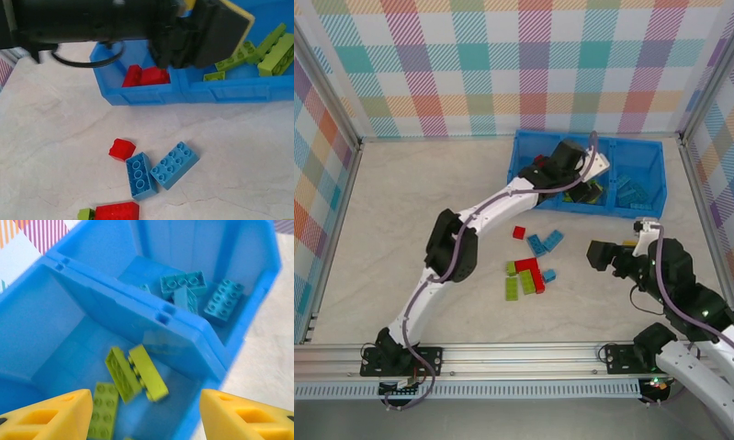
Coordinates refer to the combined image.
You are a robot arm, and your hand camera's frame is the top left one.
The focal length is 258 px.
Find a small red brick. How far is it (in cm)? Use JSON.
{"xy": [121, 149], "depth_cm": 41.1}
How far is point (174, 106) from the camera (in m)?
0.429
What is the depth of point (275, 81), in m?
0.300
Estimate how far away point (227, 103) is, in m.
0.364
